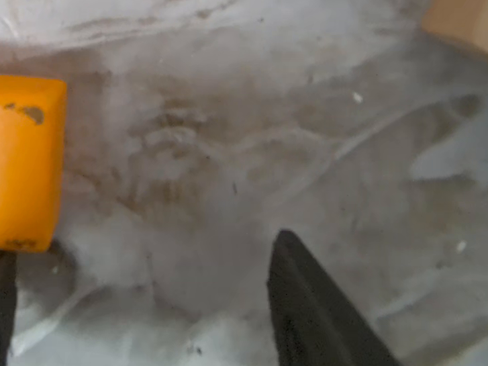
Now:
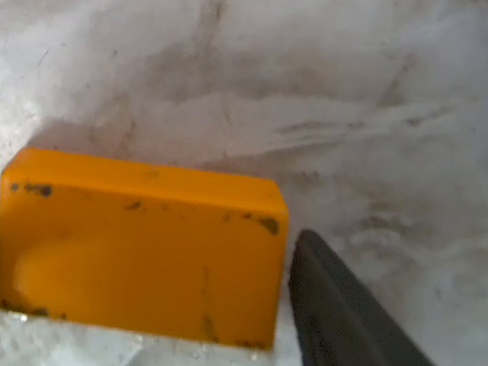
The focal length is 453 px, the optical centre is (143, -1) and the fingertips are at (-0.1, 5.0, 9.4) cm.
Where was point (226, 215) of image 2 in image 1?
out of view
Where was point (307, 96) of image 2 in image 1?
out of view
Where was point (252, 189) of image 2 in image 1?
[28, 83]
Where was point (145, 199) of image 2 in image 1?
out of view
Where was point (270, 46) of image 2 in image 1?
out of view
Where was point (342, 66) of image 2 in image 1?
out of view
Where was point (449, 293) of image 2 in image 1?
[244, 188]
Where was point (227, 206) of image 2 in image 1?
out of view
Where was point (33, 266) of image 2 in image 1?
out of view
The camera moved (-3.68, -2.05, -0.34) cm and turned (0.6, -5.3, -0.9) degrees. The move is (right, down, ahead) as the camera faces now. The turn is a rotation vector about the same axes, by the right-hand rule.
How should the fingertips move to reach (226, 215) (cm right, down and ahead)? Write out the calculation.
Same point in image 1: out of view, so can't triangulate
Depth by eye ~ 8.8 cm
Right of the camera ~ 1.6 cm
Down from the camera ~ 3.9 cm
Offset = (right, down, depth) - fingertips = (1.6, 3.9, 8.8) - (-0.1, 5.0, 9.4) = (1.7, -1.1, -0.6) cm
Would closing now pinch that exact spot? maybe
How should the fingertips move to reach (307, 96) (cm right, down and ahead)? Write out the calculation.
Same point in image 1: out of view, so can't triangulate
Depth by eye ~ 9.9 cm
Right of the camera = (x - centre x) * depth / focal length = (307 - 143) * 9.9 / 453 = 3.6 cm
Down from the camera = (y - centre y) * depth / focal length = (96 - (-1)) * 9.9 / 453 = 2.1 cm
Offset = (right, down, depth) - fingertips = (3.6, 2.1, 9.9) - (-0.1, 5.0, 9.4) = (3.7, -2.9, 0.5) cm
Would closing now pinch that exact spot? no
